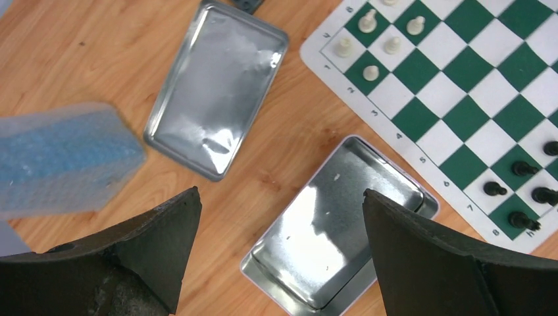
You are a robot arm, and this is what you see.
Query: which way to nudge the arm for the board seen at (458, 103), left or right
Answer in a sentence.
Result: To center on the board seen at (458, 103), the arm must translate right.
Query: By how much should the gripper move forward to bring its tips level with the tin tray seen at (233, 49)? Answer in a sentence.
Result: Moving straight along its axis, the tool tip reaches the level of the tin tray seen at (233, 49) after 235 mm.
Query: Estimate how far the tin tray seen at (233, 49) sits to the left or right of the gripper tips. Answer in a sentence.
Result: The left/right displacement of the tin tray seen at (233, 49) relative to the tool tip is 60 mm to the left.
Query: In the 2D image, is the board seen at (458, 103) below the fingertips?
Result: No.
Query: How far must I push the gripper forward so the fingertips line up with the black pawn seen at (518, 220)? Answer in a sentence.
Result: The remaining forward travel before the fingers are even with the black pawn seen at (518, 220) is 58 mm.
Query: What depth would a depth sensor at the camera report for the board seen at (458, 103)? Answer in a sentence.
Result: The depth of the board seen at (458, 103) is 304 mm.
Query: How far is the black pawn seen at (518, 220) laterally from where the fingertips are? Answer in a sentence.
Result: To line the gripper up with the black pawn seen at (518, 220), it needs to move 247 mm to the right.
